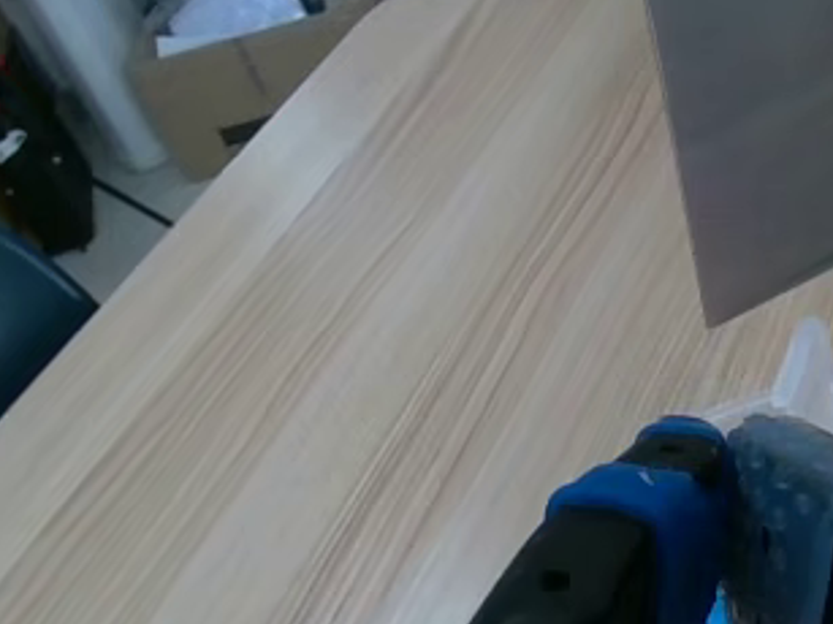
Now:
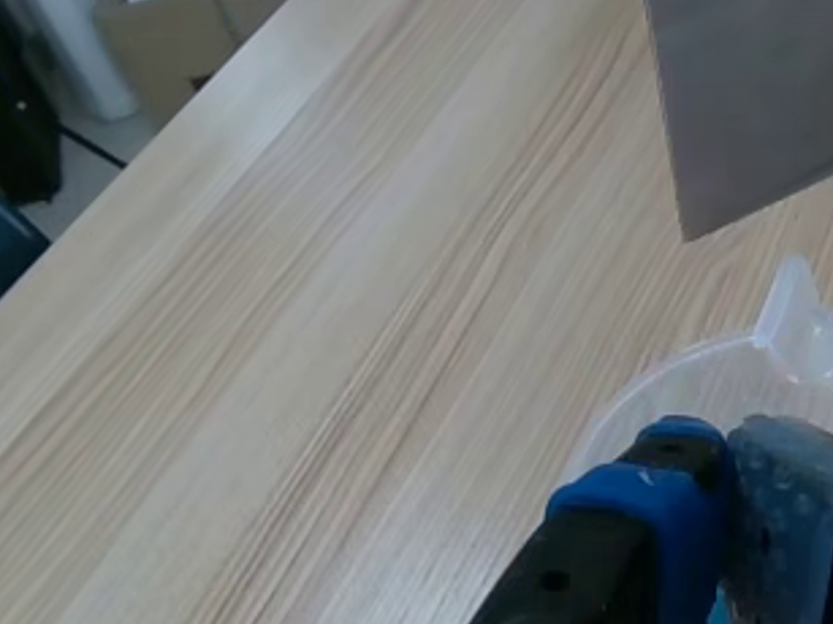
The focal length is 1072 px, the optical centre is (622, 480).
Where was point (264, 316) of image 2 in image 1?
[304, 373]
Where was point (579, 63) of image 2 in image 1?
[600, 122]
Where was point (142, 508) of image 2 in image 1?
[193, 561]
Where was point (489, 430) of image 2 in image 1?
[522, 480]
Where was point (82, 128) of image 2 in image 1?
[113, 179]
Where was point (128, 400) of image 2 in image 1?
[177, 456]
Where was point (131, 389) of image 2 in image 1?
[180, 445]
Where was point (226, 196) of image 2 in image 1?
[265, 257]
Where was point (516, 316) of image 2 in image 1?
[546, 369]
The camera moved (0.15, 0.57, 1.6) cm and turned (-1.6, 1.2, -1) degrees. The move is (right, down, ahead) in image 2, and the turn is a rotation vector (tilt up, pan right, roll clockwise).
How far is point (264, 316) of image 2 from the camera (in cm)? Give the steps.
Same point in image 1: (304, 373)
Lens distortion: small
With the camera's turn undone = (304, 373) rotated by (1.6, -1.2, 1) degrees = (281, 336)
Disparity in y = 336 - 316 = 20 px
Pixels from centre = 336 - 480 = -144 px
Depth = (focal length * move down - pixels from centre * move ahead) / disparity = (1072 * 0.57 - (-144) * 1.6) / 20 = (611.04 - (-230.4)) / 20 = 841.44 / 20 = 42.1 cm
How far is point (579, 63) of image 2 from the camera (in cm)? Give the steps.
Same point in image 1: (600, 122)
Lens distortion: small
With the camera's turn undone = (600, 122) rotated by (1.6, -1.2, 1) degrees = (584, 88)
Disparity in y = 88 - 63 = 25 px
Pixels from centre = 88 - 480 = -392 px
Depth = (focal length * move down - pixels from centre * move ahead) / disparity = (1072 * 0.57 - (-392) * 1.6) / 25 = (611.04 - (-627.2)) / 25 = 1238.24 / 25 = 49.5 cm
